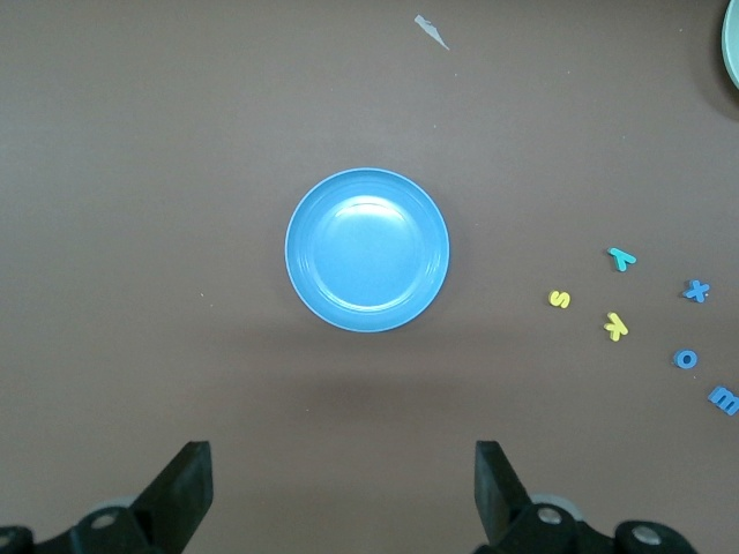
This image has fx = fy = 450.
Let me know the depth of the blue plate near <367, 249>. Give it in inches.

21.8 in.

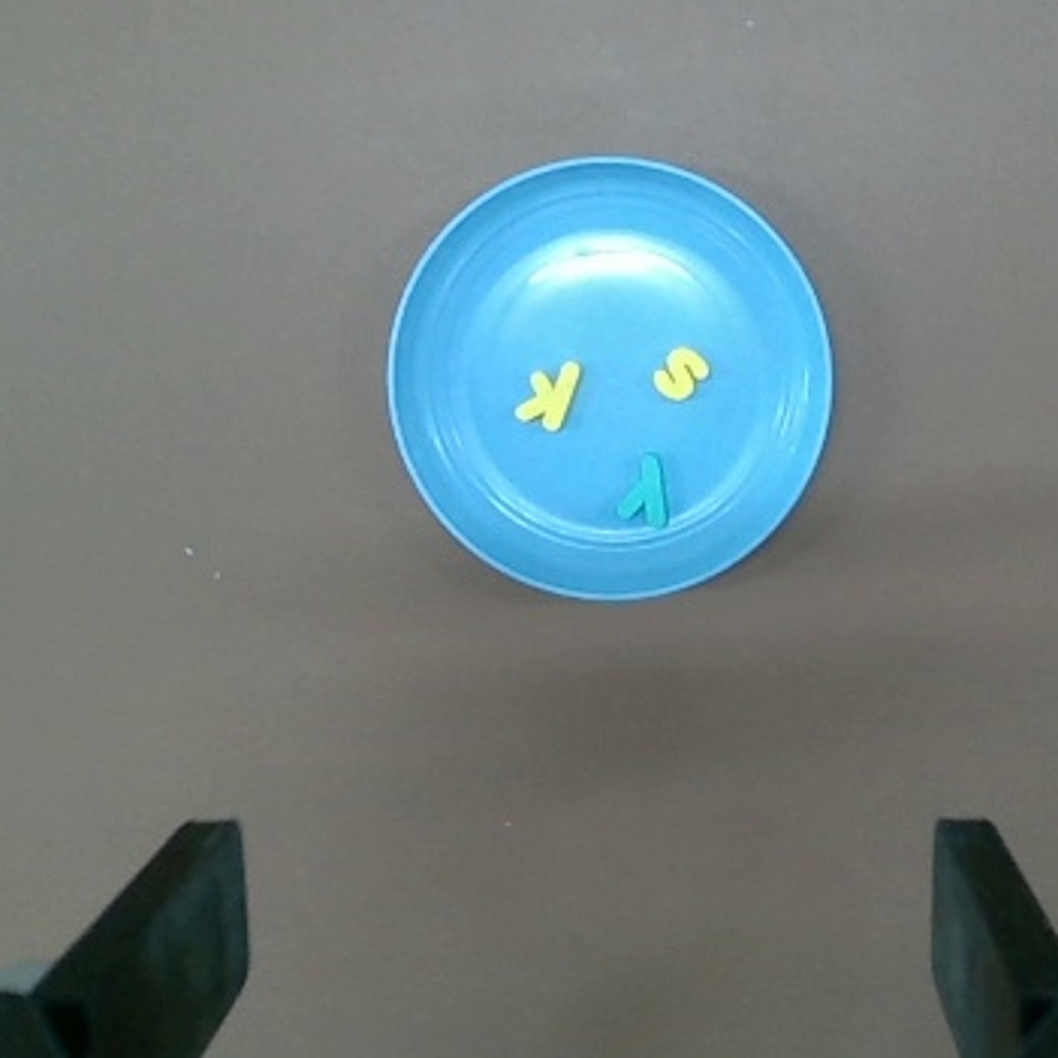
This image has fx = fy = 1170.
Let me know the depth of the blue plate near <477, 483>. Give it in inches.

21.1 in.

